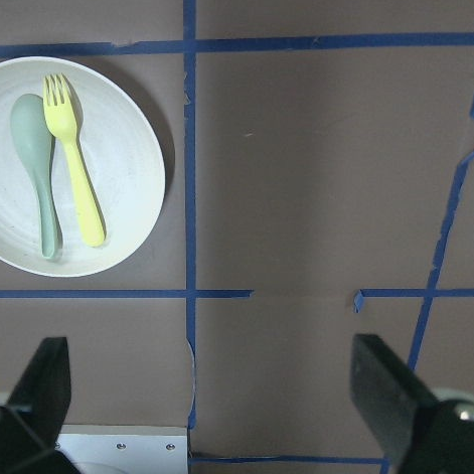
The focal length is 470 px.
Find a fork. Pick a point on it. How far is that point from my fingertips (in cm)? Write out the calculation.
Where the fingertips would meet: pixel (209, 345), depth ≈ 15.9 cm
Fork: pixel (58, 96), depth ≈ 39.0 cm
Ahead = object depth − fingertip depth = 39.0 − 15.9 = 23.1 cm
Right of the fingertips ≈ -10.8 cm
Down from the fingertips ≈ -15.0 cm
Distance = √(ahead² + right² + down²) = √(23.1² + (-10.8)² + (-15.0)²) = 29.6 cm
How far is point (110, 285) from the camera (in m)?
0.486
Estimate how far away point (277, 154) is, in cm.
41.9
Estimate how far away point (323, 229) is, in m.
0.449
